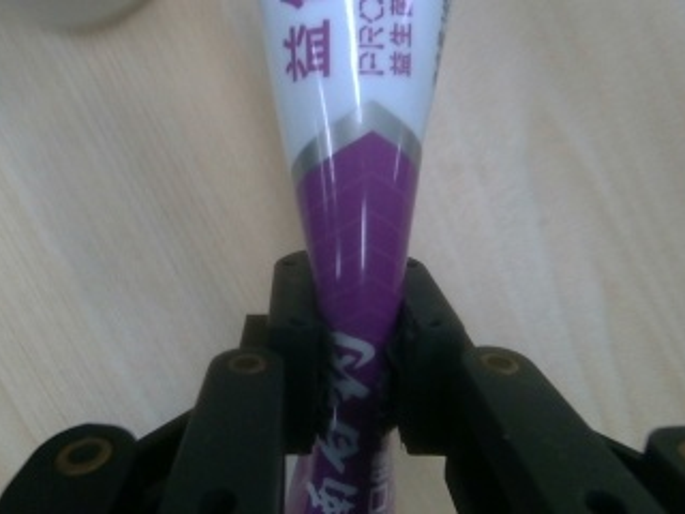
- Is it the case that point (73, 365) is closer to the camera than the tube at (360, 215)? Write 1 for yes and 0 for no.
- 0
